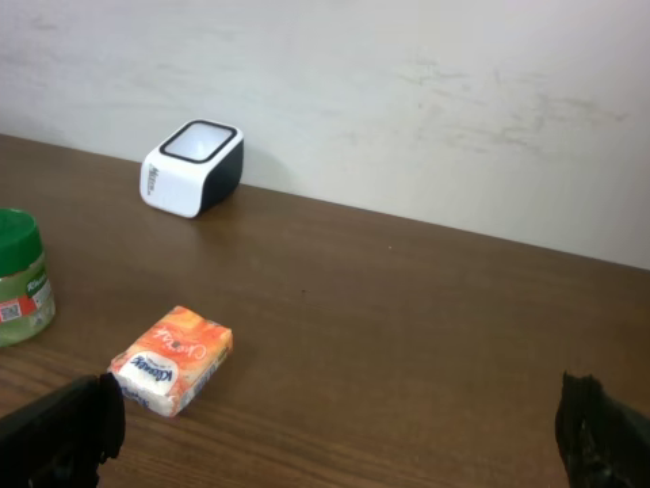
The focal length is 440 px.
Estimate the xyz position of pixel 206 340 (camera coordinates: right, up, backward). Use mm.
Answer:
(-87, -71, -322)

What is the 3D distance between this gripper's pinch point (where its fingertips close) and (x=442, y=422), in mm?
256

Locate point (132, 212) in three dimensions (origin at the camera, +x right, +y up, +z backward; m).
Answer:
(-0.236, 0.039, -0.538)

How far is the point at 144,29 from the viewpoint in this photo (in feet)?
1.932

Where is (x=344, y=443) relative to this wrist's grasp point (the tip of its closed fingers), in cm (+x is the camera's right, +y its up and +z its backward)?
(1.3, -9.8, -19.6)

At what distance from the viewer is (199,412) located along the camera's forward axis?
0.297 m

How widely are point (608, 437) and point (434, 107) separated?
20.97 inches

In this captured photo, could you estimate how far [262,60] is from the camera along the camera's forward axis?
0.576 meters

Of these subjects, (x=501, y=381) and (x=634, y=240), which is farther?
(x=634, y=240)

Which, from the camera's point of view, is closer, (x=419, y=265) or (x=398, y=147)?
(x=419, y=265)

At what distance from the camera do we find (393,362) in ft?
1.200

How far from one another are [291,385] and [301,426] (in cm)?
3.7

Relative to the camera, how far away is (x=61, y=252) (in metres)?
0.442

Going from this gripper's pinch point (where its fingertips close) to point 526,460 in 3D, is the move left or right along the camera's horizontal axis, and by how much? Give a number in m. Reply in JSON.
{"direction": "right", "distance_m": 0.137}

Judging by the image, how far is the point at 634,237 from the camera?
22.90 inches

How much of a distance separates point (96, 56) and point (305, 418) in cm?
58.7

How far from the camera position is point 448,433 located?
0.310 m

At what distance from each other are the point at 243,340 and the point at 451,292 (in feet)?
0.770

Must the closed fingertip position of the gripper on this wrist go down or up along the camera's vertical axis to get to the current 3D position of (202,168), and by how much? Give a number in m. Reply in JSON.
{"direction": "up", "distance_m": 0.124}

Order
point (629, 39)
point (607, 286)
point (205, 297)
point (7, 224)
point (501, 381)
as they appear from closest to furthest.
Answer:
1. point (7, 224)
2. point (501, 381)
3. point (205, 297)
4. point (629, 39)
5. point (607, 286)

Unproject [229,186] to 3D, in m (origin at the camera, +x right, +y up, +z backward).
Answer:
(-0.128, 0.078, -0.592)

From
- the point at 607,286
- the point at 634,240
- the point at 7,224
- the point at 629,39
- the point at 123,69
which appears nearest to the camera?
the point at 7,224

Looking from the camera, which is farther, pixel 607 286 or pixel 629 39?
pixel 607 286

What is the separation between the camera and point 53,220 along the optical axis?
49.6cm

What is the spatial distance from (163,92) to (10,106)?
0.271m

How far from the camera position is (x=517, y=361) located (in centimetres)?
39.0

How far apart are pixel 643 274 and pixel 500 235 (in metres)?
0.191
